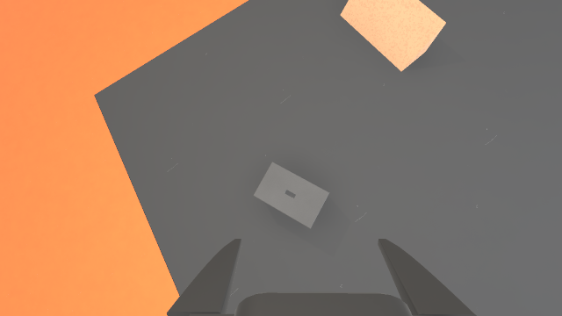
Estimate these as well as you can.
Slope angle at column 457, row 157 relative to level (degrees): 0
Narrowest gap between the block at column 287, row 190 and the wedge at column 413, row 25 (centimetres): 17.9
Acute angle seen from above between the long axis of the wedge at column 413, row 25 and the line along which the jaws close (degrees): 51
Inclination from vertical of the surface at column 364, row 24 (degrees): 37
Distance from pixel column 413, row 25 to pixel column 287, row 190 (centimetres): 23.4
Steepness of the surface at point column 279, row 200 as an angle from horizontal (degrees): 0
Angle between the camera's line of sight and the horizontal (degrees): 77
